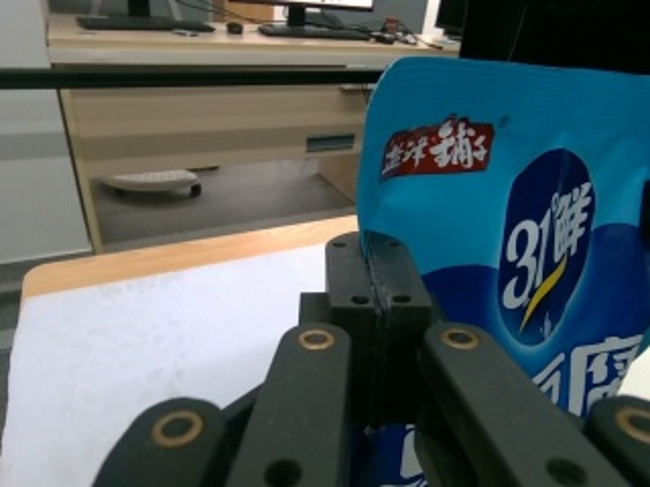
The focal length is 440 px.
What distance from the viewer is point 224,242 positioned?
1.996ft

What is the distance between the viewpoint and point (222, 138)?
152.9cm

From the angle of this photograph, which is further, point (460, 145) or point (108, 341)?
point (108, 341)

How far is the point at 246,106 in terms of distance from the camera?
1511 millimetres

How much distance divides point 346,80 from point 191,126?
54.8 centimetres

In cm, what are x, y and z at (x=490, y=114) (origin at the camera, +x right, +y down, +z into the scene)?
(4.7, -3.6, 12.5)

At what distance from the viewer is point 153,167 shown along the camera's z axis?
1.470 m

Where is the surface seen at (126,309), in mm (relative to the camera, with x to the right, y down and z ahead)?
(-204, 68, 449)

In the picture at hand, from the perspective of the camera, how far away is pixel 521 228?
0.154 m

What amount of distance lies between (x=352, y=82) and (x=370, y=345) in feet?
4.234

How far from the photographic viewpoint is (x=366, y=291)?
87 millimetres

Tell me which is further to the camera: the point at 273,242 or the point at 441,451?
the point at 273,242

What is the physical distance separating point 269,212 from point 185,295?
1516 mm

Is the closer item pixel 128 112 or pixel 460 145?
pixel 460 145

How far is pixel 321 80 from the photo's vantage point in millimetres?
1234

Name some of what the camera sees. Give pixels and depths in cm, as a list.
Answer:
- pouch (537,232): 15.9 cm

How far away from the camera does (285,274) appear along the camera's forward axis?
20.75 inches

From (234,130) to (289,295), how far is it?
1.166 m
